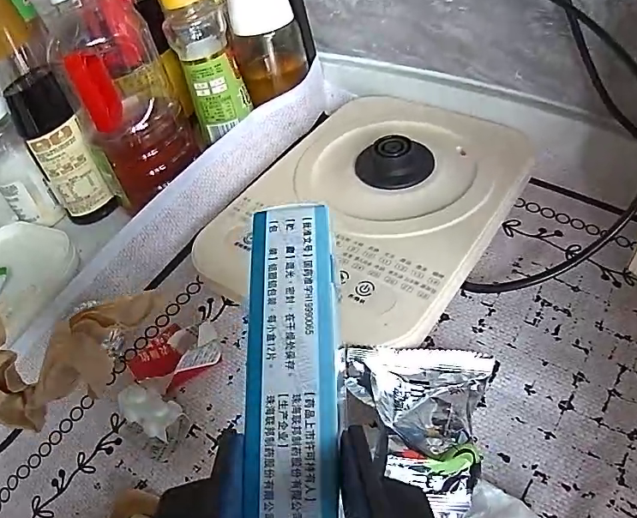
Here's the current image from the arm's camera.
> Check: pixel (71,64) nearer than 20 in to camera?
Yes.
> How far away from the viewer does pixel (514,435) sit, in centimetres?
24.7 cm.
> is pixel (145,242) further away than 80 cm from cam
No.
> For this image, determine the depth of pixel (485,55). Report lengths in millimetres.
363 mm.
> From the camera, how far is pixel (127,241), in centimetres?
36.1 cm.
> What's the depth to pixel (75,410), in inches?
12.0 in.
